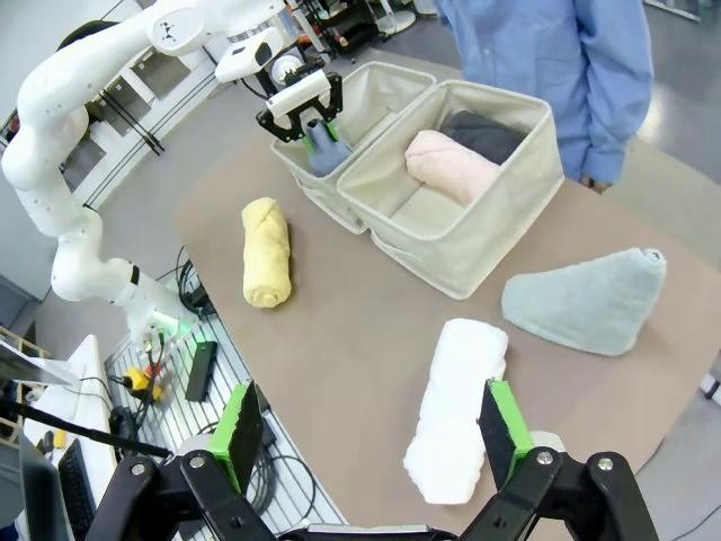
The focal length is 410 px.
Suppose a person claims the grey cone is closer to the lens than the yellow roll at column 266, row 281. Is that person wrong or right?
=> Right.
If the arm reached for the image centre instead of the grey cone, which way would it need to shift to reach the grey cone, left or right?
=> Right.
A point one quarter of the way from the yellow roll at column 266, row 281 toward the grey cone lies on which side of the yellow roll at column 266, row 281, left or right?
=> Right.
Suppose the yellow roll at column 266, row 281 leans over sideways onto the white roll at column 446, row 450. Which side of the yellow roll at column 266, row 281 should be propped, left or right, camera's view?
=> Right.
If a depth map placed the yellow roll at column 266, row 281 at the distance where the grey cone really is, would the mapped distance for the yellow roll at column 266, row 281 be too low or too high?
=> Too low.
